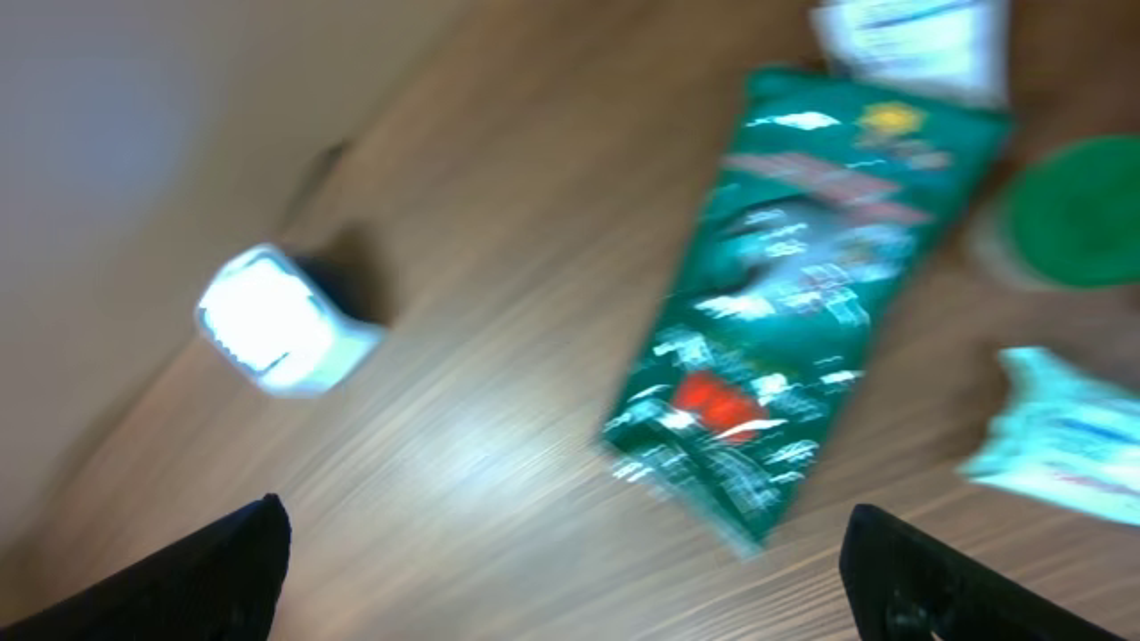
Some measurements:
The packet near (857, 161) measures 124 millimeters across.
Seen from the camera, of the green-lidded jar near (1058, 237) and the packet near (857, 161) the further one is the packet.
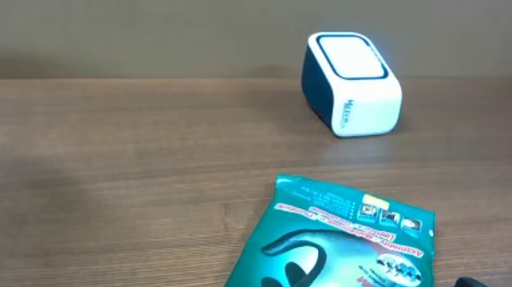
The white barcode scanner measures 113 millimeters across.
